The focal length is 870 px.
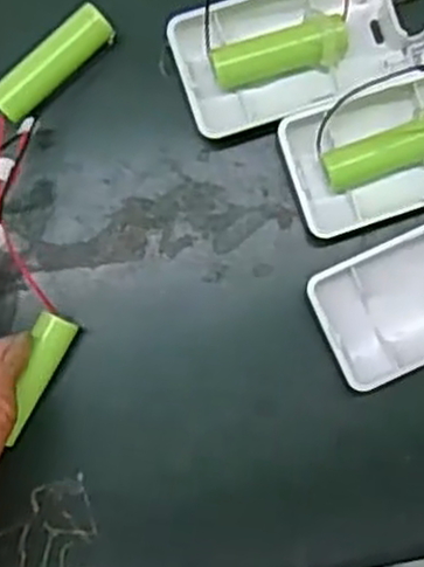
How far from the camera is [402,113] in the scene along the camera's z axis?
315mm

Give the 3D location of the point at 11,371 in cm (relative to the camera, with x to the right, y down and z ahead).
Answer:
(-6.6, 2.9, 29.6)

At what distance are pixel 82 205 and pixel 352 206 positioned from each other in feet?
0.32

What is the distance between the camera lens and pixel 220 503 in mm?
318

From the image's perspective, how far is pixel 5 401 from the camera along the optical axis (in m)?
0.29

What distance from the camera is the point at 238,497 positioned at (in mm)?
318

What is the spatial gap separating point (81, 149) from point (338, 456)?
14.8 centimetres

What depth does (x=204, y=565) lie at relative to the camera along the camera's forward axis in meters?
0.32

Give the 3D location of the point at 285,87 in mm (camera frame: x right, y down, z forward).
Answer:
(28, -72, 327)

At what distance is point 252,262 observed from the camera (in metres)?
0.32

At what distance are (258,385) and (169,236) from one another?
0.06 m

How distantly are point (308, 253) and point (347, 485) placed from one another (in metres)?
0.09

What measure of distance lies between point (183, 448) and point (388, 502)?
7.9 cm

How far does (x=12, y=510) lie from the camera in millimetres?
321

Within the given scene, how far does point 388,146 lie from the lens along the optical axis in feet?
1.01

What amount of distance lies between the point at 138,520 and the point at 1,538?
49 mm

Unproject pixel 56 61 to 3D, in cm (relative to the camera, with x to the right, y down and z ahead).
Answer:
(-5.4, -7.7, 31.8)

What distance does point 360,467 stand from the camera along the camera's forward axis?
0.32 meters
